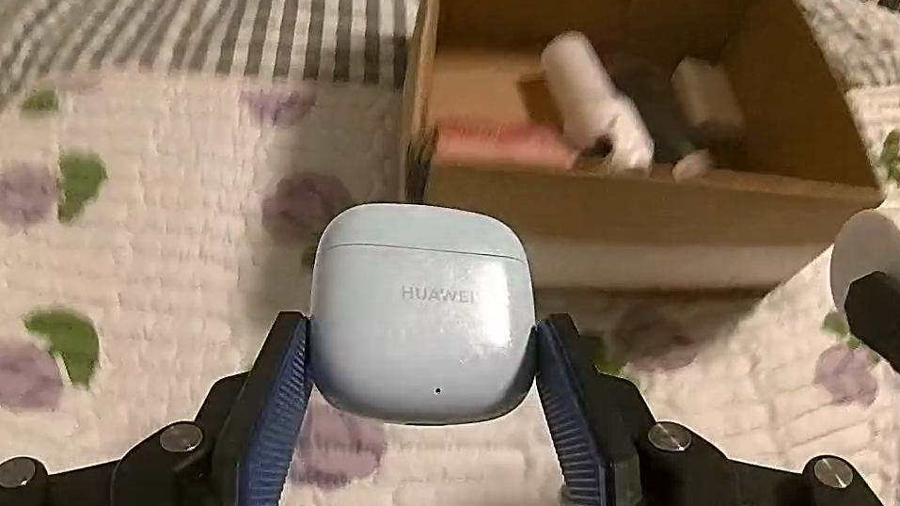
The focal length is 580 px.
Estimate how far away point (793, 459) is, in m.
0.22
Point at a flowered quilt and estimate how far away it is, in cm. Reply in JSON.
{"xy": [143, 251], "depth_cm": 26.5}
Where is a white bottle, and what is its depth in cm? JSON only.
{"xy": [593, 96], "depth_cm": 31.6}
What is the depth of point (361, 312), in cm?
10.6
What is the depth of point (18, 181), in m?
0.27
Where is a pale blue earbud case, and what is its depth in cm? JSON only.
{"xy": [420, 312], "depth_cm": 10.7}
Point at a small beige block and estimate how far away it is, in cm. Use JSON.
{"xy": [705, 93], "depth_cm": 34.4}
